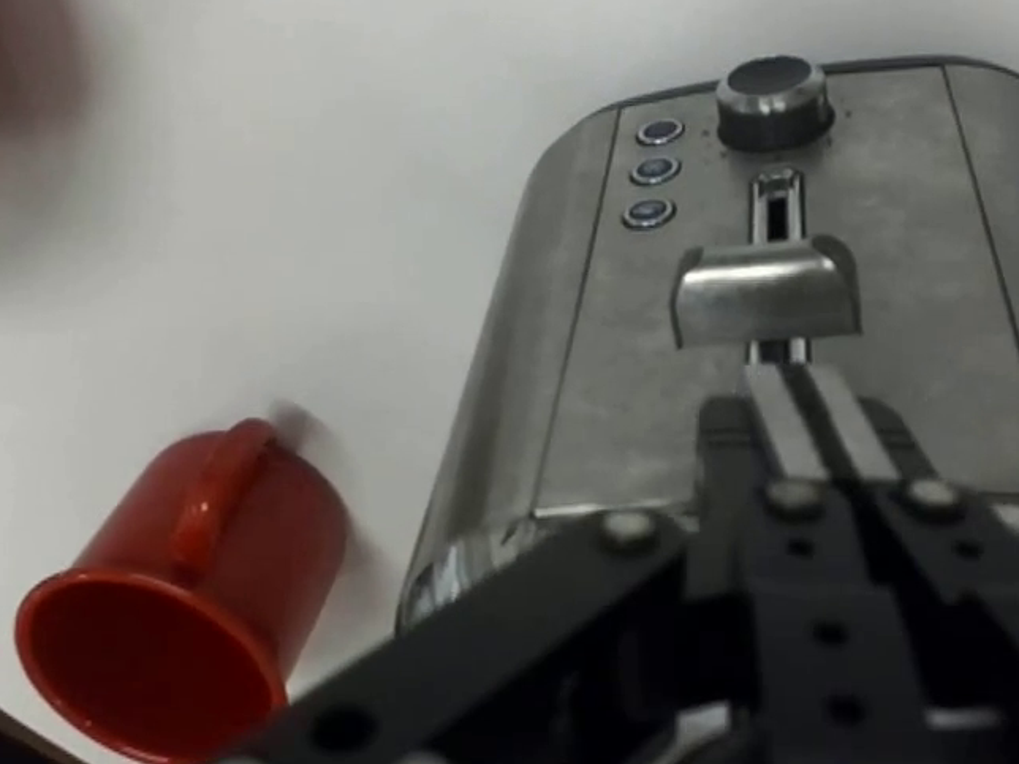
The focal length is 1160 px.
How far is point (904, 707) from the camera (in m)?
0.09
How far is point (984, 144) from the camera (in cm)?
24.2
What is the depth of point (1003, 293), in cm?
20.3
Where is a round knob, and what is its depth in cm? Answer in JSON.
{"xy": [772, 103], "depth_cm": 25.0}
